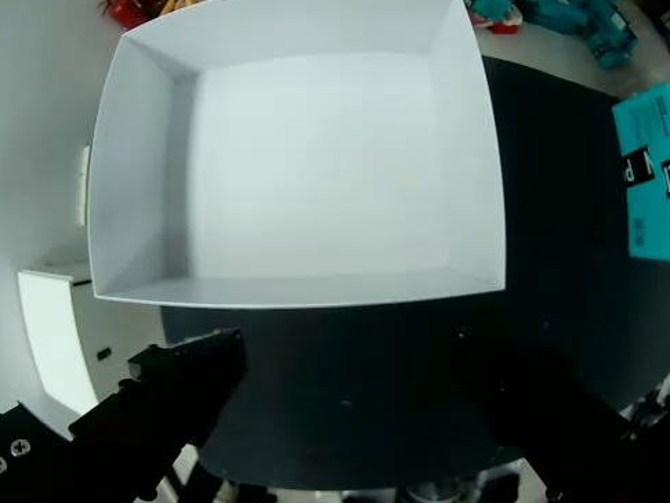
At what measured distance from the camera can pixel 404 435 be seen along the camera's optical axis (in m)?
0.364

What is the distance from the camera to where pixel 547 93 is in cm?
31.6

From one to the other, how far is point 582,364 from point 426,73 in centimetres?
53.7

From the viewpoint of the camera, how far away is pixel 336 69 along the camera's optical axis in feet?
1.061

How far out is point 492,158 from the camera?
20.2 cm

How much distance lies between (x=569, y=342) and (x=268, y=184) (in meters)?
0.514

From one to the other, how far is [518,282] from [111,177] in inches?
20.50

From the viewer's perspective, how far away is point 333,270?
347 mm

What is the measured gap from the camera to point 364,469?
1.224 ft

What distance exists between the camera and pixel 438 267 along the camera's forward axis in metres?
0.342

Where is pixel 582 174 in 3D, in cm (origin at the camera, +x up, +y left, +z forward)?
(11.3, -38.6, 32.3)

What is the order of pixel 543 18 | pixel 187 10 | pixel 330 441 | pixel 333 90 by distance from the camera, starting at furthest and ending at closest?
pixel 543 18 > pixel 330 441 > pixel 333 90 > pixel 187 10

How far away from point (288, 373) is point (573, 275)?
444 mm

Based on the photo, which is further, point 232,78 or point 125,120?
point 232,78

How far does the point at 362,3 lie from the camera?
0.219m

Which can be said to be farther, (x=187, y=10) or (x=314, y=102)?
(x=314, y=102)

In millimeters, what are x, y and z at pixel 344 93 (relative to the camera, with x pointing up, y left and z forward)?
(197, -11, 326)

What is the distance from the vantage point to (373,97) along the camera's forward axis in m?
0.326

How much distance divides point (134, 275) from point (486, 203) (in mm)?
386

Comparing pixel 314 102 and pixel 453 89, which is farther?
pixel 314 102

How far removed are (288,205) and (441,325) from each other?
24.4cm

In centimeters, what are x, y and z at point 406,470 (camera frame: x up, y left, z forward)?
(-36.3, -11.2, 37.0)

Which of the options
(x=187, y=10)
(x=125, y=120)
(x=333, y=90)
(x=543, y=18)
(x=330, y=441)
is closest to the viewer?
(x=187, y=10)
